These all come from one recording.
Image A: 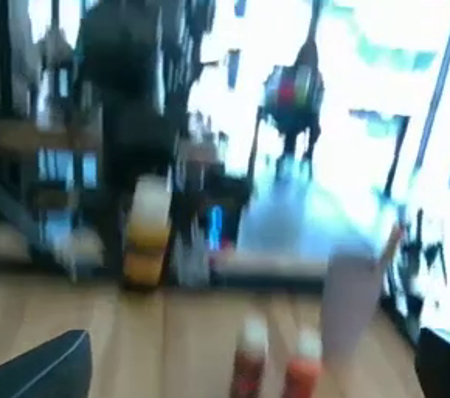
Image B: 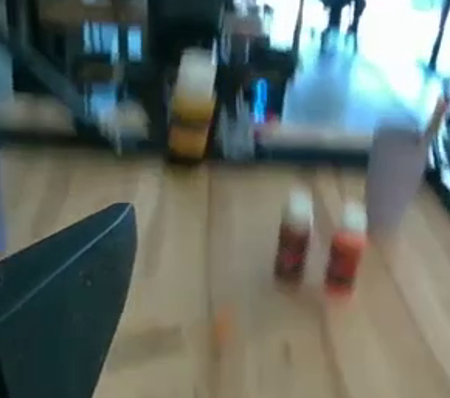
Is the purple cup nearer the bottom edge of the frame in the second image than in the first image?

No.

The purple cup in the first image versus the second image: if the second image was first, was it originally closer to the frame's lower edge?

No.

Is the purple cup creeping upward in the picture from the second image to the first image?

No.

